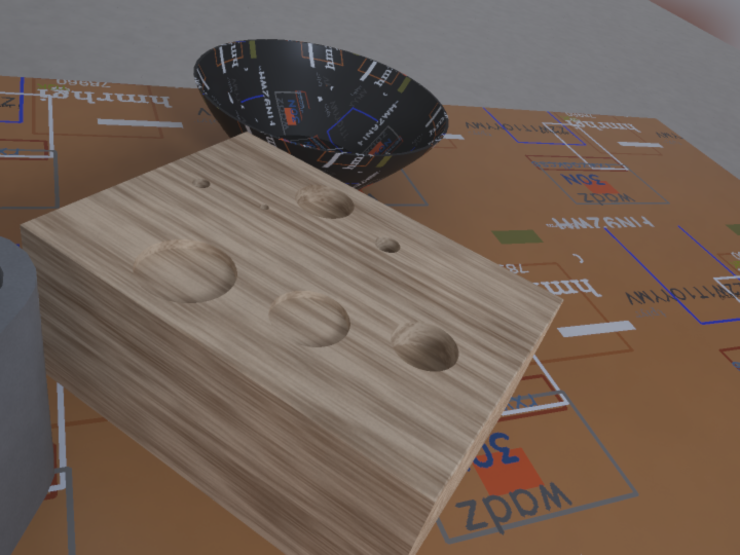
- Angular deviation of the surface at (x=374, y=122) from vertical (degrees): 41
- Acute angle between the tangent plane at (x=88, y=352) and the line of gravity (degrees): 0
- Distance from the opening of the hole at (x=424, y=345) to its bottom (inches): 0.5
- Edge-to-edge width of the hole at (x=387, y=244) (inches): 0.4
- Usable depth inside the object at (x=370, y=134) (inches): 2.0
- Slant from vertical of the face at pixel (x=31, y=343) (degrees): 0
